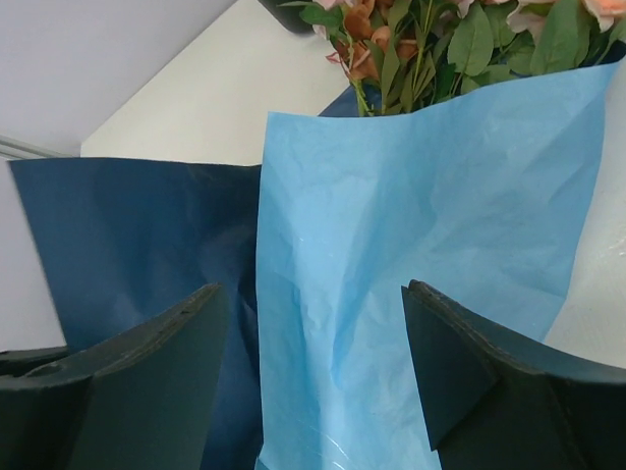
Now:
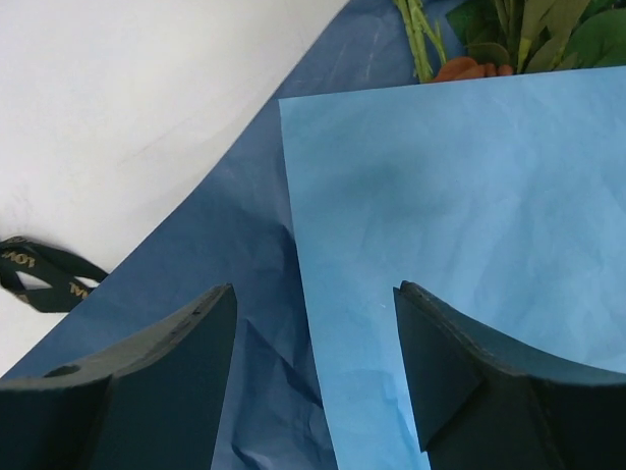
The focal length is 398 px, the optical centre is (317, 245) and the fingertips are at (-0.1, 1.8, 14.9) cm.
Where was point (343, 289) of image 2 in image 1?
[280, 223]
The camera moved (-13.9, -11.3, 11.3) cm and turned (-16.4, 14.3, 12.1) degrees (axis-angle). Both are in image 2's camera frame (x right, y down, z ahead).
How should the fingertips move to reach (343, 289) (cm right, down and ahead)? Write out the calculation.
Match in image 1: (280, 223)
Lens distortion: small
With the camera's turn undone = (280, 223) rotated by (16.4, -14.3, -12.1) degrees = (152, 120)
Shift in x = 152 - 343 = -191 px
Pixels from centre = 152 - 317 = -165 px
Depth = (focal length · move right - pixels from centre · move ahead) / shift = (398 · (-13.9) - (-165) · 11.3) / (-191) = (-5532.2 - (-1864.5)) / (-191) = -3667.7 / (-191) = 19.2 cm
Right of the camera = (x - centre x) · depth / focal length = (343 - 317) · 19.2 / 398 = 1.3 cm
Down from the camera = (y - centre y) · depth / focal length = (289 - 245) · 19.2 / 398 = 2.1 cm
From the fingertips = (right, down, depth) - fingertips = (1.3, 2.1, 19.2) - (-0.1, 1.8, 14.9) = (1.4, 0.3, 4.3) cm
Between the fingers? no
